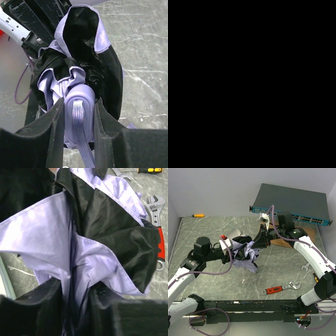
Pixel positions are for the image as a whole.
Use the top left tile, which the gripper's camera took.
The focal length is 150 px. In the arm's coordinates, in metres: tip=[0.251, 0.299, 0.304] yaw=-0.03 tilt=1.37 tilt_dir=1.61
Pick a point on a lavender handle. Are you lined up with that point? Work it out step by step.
Lavender handle: at (78, 112)
Going straight down, the gripper lands at: (80, 102)
Offset right in the picture ≈ 0.008 m
Offset up in the picture ≈ -0.017 m
Picture right, in the arm's axes = (cos(yaw), sin(yaw)) = (cos(-0.03), sin(-0.03)) = (1.000, -0.030)
Picture up, in the arm's axes = (-sin(yaw), cos(yaw)) = (0.030, 1.000)
Move = offset right × picture right + offset up × picture up = 0.008 × (1.000, -0.030) + (-0.017) × (0.030, 1.000) = (0.007, -0.017) m
New position = tip + move = (0.251, 0.299) + (0.007, -0.017) = (0.258, 0.282) m
Distance to move = √(0.007² + (-0.017)²) = 0.018 m
Lined up (within 0.02 m)? 0.018 < 0.02, so yes
